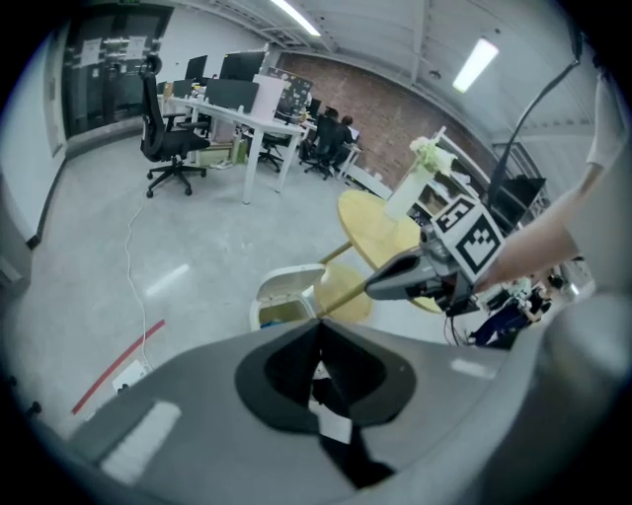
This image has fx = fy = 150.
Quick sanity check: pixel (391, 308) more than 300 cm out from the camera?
no
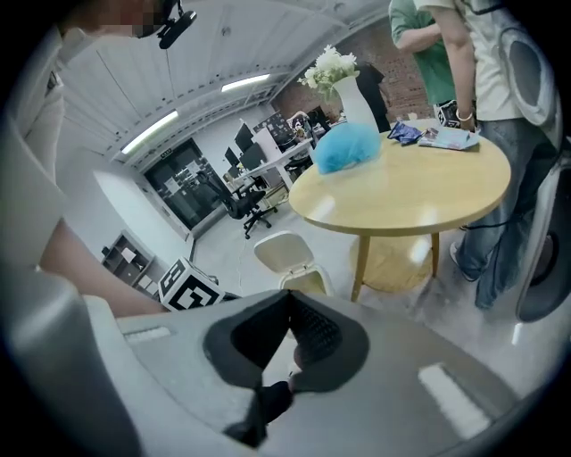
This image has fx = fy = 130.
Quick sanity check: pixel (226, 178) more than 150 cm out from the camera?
yes
